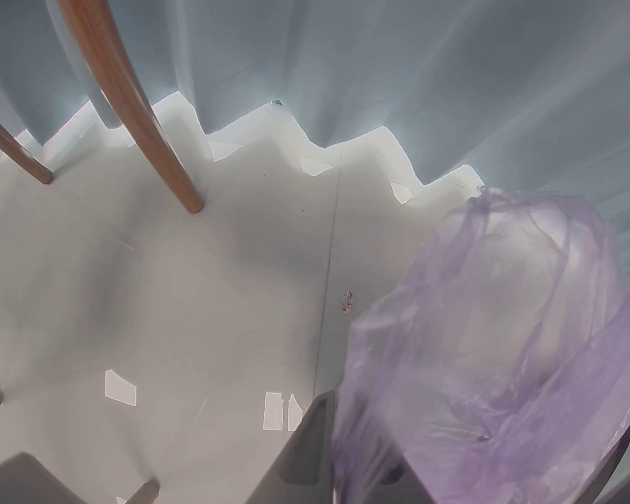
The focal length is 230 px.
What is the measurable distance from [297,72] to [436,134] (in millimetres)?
230

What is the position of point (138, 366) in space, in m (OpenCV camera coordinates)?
(-0.243, 0.146, 0.244)

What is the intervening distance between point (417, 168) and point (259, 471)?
541 mm

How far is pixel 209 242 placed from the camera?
1.030 ft

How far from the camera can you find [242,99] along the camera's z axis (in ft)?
1.03

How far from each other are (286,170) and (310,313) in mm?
233

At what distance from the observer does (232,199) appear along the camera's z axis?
13.36 inches

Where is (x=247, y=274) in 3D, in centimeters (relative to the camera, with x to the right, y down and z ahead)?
(-9.4, 3.0, 31.1)

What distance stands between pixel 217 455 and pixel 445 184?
2.072 feet

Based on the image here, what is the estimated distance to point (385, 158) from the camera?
0.43 m

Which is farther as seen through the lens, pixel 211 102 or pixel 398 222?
pixel 398 222

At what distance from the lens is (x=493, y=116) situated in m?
0.23

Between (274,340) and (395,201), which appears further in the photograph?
(395,201)

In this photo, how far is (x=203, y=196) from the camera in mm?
332

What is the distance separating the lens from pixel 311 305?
0.32 m

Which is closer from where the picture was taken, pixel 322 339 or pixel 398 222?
pixel 322 339

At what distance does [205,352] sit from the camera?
0.27m

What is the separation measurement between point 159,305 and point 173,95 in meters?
0.41

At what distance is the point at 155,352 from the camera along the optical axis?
0.836 feet

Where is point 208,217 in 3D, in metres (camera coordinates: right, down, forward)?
(-0.157, -0.053, 0.324)

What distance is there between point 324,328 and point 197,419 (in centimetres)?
21.7
